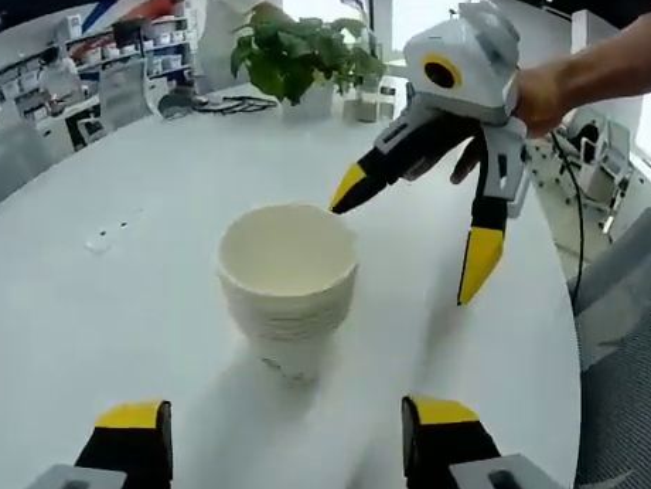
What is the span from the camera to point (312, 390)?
8.00 inches

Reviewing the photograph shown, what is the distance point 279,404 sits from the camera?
19.2 cm

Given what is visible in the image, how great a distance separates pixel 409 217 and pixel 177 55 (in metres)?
5.295

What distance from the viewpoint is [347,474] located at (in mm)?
154

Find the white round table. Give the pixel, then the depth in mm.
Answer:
[62,336], 206 mm

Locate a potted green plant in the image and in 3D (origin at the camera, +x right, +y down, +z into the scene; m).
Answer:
(302, 54), at (-0.037, -0.428, 0.578)

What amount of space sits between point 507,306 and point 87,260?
1.657 feet

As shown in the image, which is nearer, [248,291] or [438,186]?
[248,291]

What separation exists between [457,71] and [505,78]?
0.127ft

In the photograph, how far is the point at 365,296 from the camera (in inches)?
10.97

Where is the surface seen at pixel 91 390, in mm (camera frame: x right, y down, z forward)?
(-194, 122, 172)

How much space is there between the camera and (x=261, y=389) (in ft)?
0.658

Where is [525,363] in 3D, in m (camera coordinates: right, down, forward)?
(0.194, 0.105, 0.220)

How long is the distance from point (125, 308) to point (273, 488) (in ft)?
0.725

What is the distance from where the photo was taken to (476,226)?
182 millimetres

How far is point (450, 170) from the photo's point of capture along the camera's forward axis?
52.4 centimetres

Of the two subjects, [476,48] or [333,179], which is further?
[333,179]

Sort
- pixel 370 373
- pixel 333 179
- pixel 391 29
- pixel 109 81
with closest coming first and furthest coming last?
pixel 370 373, pixel 333 179, pixel 109 81, pixel 391 29

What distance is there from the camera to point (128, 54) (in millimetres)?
3111
